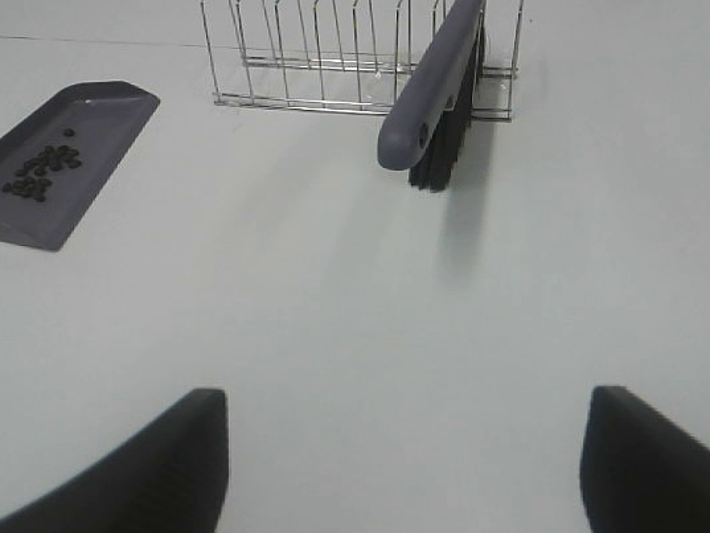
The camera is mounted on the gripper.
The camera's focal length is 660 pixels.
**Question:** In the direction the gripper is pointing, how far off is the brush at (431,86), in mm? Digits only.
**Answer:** 373

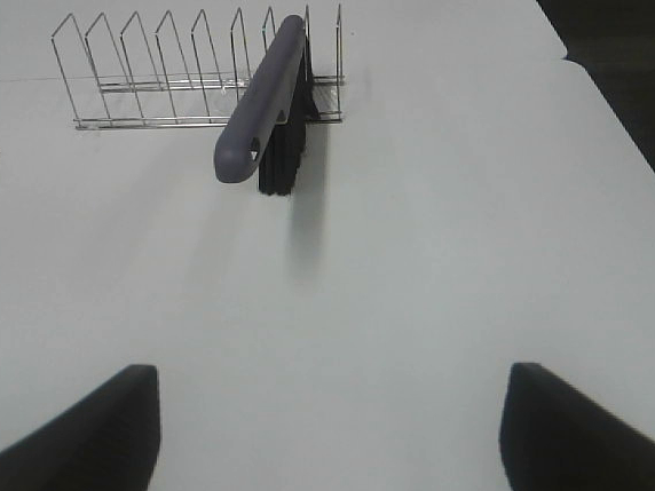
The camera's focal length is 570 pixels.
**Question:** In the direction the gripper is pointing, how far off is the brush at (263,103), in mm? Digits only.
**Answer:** 362

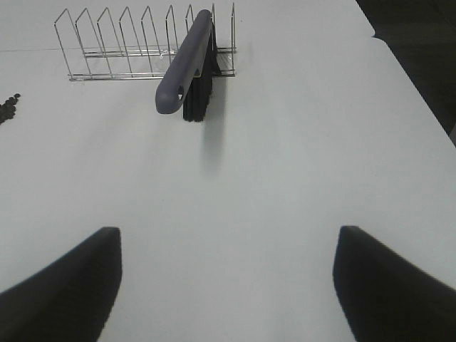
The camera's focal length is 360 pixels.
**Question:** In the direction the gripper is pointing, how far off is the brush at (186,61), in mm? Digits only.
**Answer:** 370

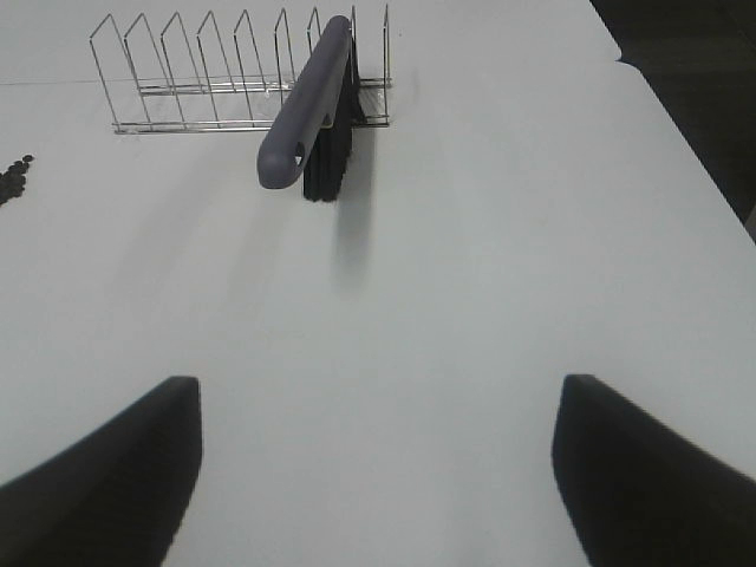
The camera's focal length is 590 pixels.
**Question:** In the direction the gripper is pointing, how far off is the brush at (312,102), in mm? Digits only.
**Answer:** 373

